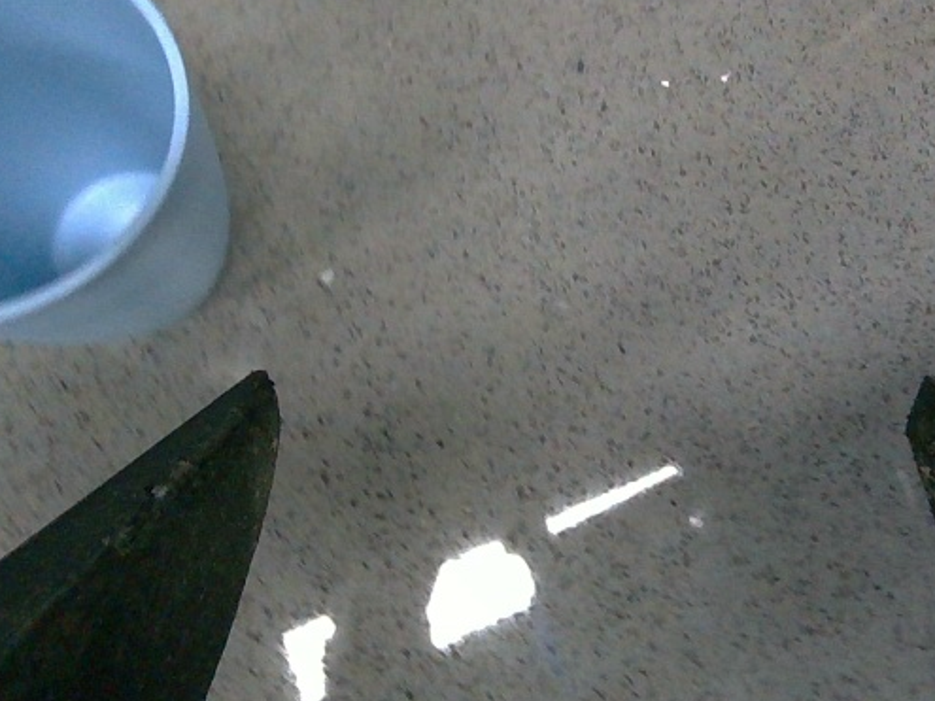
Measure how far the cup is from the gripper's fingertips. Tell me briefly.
The gap between the jaw tips and the cup is about 0.198 meters.
